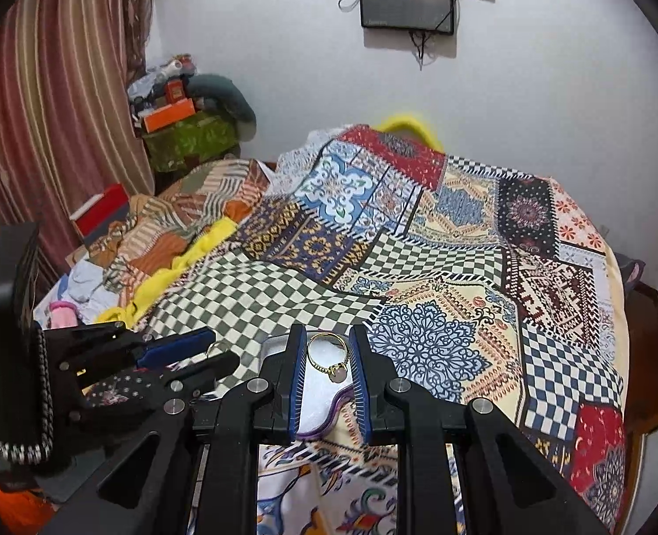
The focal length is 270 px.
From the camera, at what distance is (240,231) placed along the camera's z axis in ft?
1.56

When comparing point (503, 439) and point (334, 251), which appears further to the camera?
point (334, 251)

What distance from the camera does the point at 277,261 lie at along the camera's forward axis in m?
0.38

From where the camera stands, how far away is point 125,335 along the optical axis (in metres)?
0.14

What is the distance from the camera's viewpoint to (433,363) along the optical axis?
232 millimetres

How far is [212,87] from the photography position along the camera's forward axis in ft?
3.66

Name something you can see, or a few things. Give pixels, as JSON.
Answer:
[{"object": "pink-stone ring", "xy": [337, 374]}]

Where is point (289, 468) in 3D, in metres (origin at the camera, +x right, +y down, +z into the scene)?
(-0.032, 0.168, 0.180)

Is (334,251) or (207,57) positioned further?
(207,57)

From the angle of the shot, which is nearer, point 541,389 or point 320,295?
point 541,389

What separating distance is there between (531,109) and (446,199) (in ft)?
2.91

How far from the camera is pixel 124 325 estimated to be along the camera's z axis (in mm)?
141

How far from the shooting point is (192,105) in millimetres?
1095

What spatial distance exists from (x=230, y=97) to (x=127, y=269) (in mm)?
1130

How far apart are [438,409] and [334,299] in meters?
0.26

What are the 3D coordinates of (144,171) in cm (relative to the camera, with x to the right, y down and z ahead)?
(-116.7, -61.2, 135.8)

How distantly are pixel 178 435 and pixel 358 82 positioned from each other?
139.1 cm

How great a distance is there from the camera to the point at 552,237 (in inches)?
15.97
